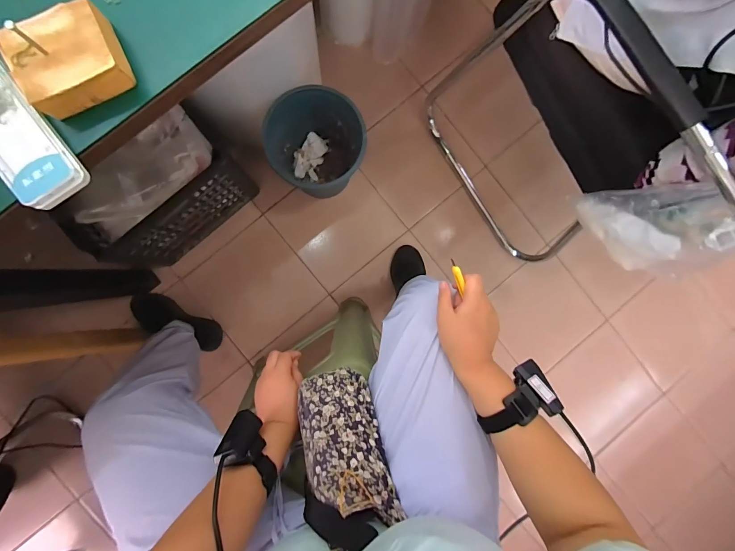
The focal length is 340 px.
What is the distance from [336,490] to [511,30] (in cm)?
73.9

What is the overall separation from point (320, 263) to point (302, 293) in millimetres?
105

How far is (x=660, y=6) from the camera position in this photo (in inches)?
17.88

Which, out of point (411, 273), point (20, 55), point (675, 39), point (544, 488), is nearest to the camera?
point (20, 55)

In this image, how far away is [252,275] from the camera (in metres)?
1.05

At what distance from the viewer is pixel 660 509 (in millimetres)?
1043

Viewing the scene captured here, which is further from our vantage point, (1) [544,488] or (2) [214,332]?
(2) [214,332]

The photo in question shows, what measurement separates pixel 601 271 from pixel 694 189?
597 mm

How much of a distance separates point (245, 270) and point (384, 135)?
0.58 m

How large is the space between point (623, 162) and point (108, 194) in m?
1.01

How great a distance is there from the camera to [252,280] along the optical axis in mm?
1049

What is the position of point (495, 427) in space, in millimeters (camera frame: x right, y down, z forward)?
(157, 186, 422)

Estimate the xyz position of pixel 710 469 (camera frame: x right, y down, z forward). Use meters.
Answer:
(1.044, 0.589, 1.049)

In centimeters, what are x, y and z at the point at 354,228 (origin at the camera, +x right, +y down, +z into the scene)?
(-3.9, -14.0, 102.8)

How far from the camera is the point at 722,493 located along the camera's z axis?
1037 mm

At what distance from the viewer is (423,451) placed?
1.371 feet

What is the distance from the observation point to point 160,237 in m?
0.86

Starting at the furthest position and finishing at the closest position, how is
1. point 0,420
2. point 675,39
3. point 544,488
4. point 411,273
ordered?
point 0,420 > point 411,273 > point 675,39 > point 544,488

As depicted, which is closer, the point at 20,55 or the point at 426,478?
the point at 20,55

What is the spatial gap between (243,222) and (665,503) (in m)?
1.53

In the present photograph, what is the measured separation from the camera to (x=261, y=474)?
430 millimetres

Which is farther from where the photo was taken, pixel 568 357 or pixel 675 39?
pixel 568 357

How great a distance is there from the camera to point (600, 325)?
1.05 metres
